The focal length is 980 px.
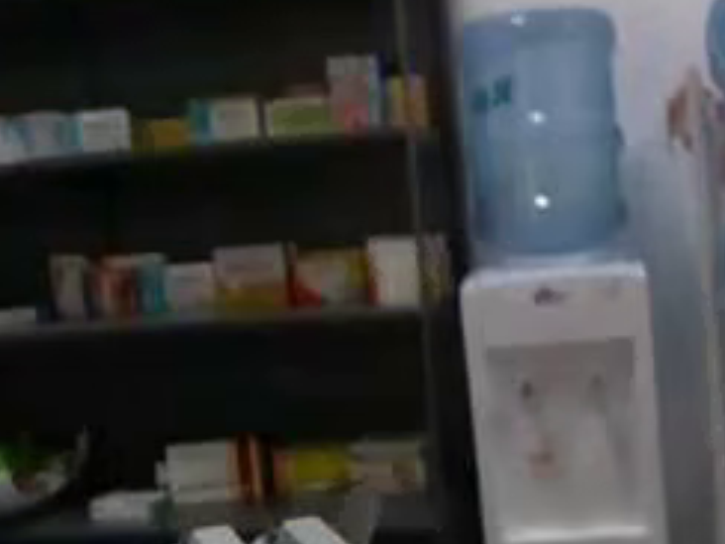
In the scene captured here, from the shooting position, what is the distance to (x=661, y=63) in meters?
1.786

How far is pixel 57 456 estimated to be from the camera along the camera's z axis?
7.030 ft

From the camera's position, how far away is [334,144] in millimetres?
1797

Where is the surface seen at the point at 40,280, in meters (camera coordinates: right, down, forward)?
(-0.666, 0.018, 2.190)

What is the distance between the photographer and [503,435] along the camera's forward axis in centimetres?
156.3

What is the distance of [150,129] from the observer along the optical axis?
1.965 m

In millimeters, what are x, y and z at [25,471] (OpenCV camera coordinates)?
(-655, 395, 2061)

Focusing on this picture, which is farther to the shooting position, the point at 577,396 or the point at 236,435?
the point at 236,435

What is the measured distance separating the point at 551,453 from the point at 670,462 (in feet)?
1.400

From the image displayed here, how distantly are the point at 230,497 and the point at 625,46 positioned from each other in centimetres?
116.6

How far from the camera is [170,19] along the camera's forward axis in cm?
203.2

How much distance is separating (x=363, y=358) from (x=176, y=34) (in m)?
0.751

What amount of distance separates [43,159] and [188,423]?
1.978 feet

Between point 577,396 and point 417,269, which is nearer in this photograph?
point 577,396

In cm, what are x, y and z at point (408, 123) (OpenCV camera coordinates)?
(8.3, -25.1, 165.4)

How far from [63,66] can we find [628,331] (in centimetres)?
130.4

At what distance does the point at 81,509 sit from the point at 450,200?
94.6cm

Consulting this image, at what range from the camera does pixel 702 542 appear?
1853 millimetres

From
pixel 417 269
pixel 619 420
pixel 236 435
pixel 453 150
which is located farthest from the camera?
pixel 236 435

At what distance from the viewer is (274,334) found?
2.021m

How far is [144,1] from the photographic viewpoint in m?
1.949

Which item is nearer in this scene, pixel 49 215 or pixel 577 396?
pixel 577 396

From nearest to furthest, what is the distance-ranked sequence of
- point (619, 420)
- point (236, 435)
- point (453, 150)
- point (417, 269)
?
point (619, 420) → point (417, 269) → point (453, 150) → point (236, 435)
